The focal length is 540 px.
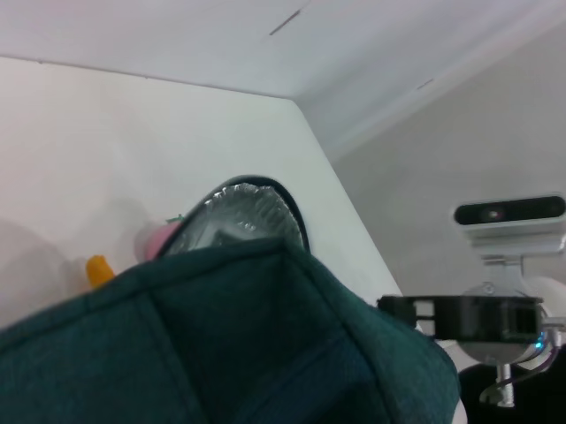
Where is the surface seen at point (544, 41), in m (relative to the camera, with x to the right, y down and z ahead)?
(0.621, -0.402, 1.266)

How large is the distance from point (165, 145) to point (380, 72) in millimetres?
538

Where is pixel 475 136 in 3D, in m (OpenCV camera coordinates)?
(0.501, -0.197, 1.374)

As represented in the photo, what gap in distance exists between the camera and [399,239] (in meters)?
1.52

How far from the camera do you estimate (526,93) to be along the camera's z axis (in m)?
1.31

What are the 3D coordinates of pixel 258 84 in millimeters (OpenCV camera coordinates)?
(-25, -177, 732)

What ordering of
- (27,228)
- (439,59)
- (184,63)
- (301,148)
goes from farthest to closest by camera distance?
(439,59)
(301,148)
(184,63)
(27,228)

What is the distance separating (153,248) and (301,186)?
34.1cm

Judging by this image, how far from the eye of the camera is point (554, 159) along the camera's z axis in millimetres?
1333

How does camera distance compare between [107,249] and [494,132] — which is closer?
[107,249]

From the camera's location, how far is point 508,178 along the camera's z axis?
54.31 inches

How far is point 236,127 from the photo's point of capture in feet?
2.20

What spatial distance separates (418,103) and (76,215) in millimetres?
1084

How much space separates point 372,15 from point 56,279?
0.51m

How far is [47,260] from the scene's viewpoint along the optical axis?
0.36 m

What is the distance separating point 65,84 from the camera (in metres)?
0.46

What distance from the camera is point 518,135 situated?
134.2 cm

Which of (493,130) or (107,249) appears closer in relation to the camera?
(107,249)

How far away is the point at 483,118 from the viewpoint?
1.35 m

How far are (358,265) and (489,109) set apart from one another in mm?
773

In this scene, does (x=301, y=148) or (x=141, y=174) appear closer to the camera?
(x=141, y=174)

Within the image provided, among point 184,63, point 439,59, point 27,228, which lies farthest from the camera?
point 439,59

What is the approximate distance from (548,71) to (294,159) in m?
0.84
